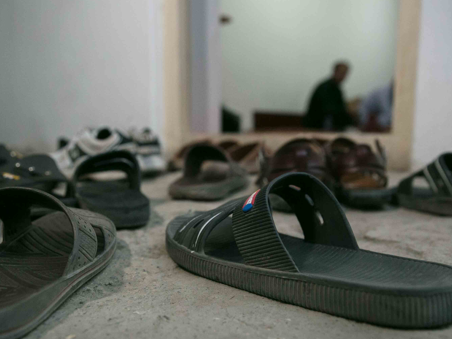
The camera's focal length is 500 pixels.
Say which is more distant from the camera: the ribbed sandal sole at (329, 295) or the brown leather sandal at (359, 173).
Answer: the brown leather sandal
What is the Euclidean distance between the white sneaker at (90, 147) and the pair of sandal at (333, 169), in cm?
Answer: 47.1 cm
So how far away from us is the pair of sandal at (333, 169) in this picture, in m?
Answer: 0.800 m
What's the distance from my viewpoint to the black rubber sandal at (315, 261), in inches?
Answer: 18.3 in
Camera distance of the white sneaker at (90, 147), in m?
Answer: 0.994 m
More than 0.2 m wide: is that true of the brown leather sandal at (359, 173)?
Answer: no
